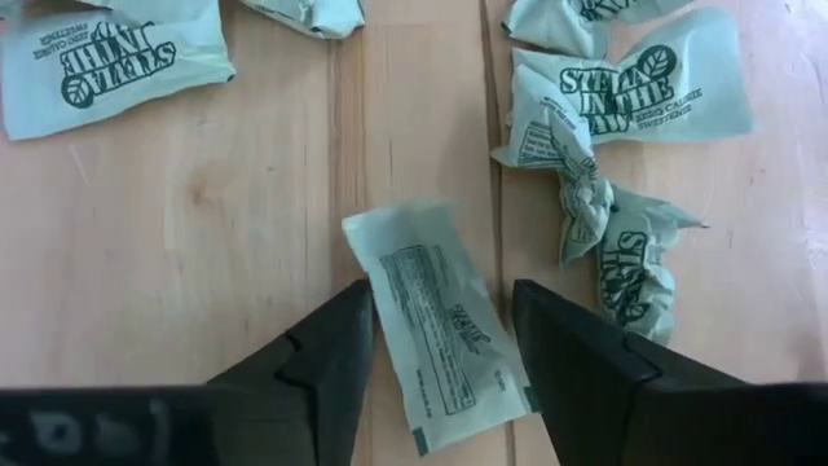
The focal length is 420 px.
So is the pale packet @ (550,140) left of the fingers, or right of them? Looks like right.
How far do the fingertips need to slide left or right to match up with the green packet @ (93,62)? Approximately 9.3 centimetres left.
find the forward offset of the pale packet @ (550,140) from the fingertips along the gripper's pointing direction About 0.5 centimetres, forward only.
Where is the green packet @ (93,62) vertically relative to where my hand is pointing, in the wrist camera image? That's 5.8 centimetres up, gripper frame.
Need the vertical delta between the gripper's pointing axis and the pale packet @ (550,140) in end-effector coordinates. Shift 4.1 centimetres up to line up.
